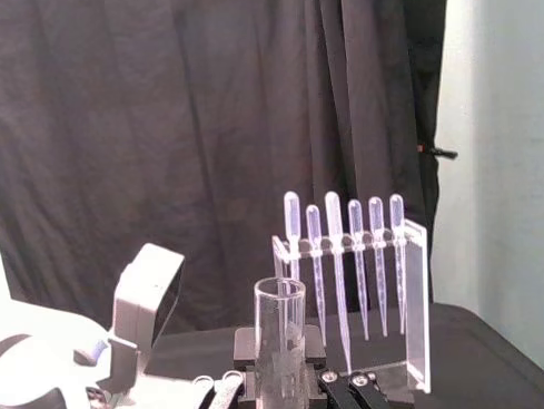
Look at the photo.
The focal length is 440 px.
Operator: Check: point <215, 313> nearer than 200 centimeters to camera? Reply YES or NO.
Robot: YES
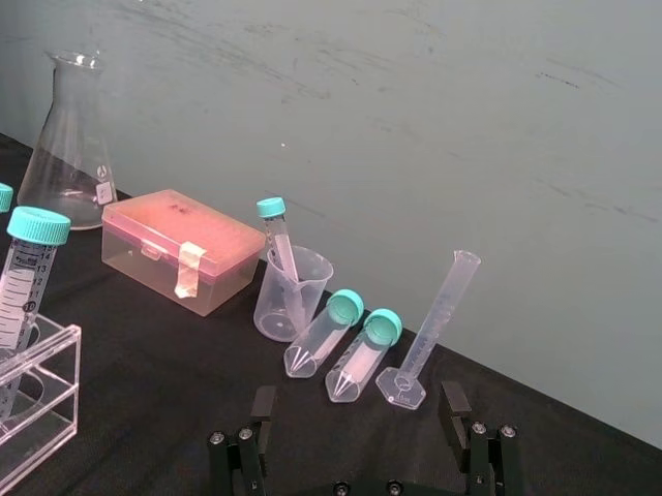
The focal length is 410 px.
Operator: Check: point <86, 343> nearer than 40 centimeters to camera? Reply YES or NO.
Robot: YES
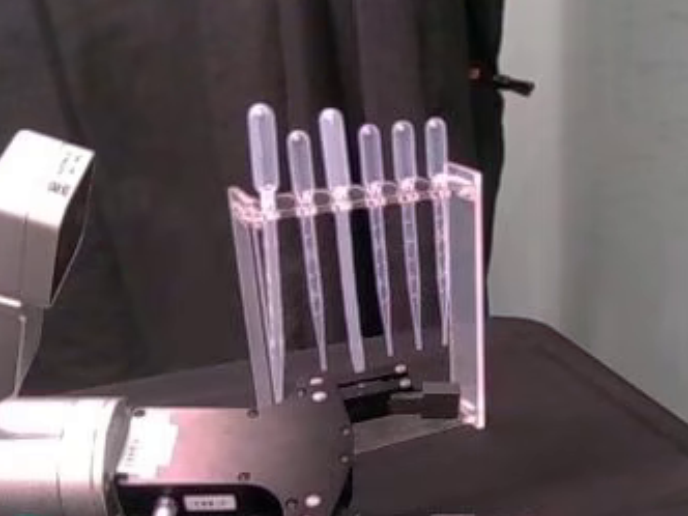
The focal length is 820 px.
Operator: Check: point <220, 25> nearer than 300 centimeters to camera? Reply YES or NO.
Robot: YES
